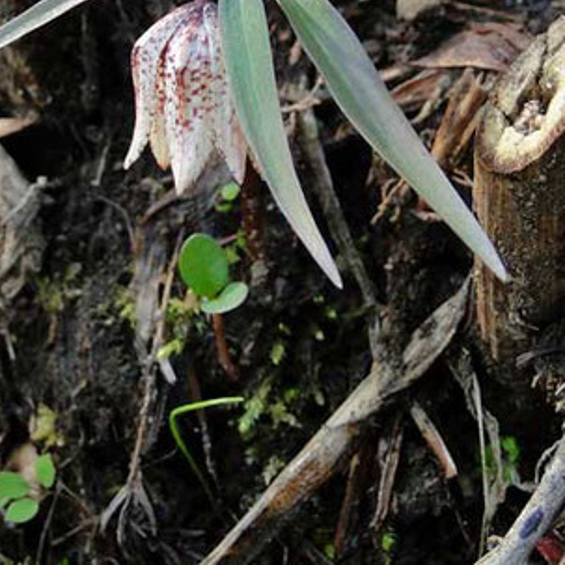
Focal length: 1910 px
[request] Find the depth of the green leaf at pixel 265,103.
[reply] ~27.0 centimetres
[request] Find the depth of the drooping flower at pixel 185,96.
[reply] ~28.8 centimetres
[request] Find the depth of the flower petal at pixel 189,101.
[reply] ~28.8 centimetres
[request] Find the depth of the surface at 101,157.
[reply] ~36.3 centimetres
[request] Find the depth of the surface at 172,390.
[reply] ~33.6 centimetres
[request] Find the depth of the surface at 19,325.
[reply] ~35.7 centimetres
